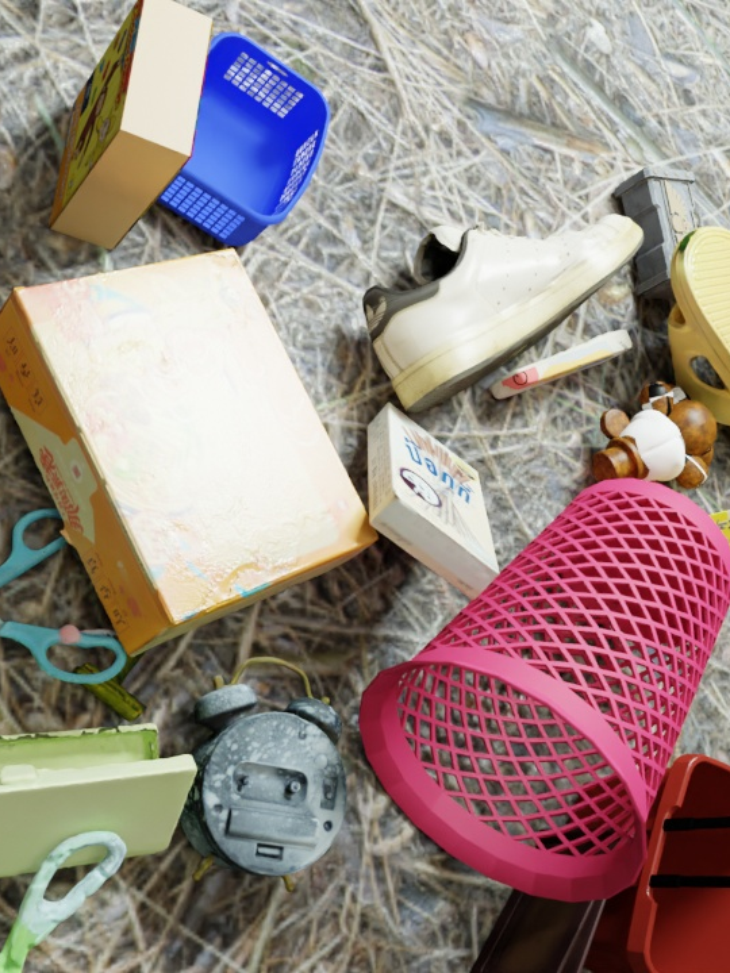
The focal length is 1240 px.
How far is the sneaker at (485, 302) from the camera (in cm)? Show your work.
Edge pixels: (390, 385), (635, 222)
Physical size across the line of sight ≈ 20.6 cm
Size in pixels = sqrt((635 - 390)^2 + (385 - 222)^2) = 294 px
Depth = focal length * physical size / size in pixels = 1240 * 20.6 / 294 = 86.9 cm
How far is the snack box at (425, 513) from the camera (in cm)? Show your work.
Edge pixels: (367, 458), (497, 561)
Physical size across the line of sight ≈ 10.3 cm
Size in pixels = sqrt((497 - 367)^2 + (561 - 458)^2) = 166 px
Depth = focal length * physical size / size in pixels = 1240 * 10.3 / 166 = 76.9 cm
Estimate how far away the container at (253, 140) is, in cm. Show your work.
Edge pixels: (276, 59), (216, 240)
Physical size across the line of sight ≈ 12.1 cm
Size in pixels = sqrt((276 - 216)^2 + (240 - 59)^2) = 191 px
Depth = focal length * physical size / size in pixels = 1240 * 12.1 / 191 = 78.6 cm
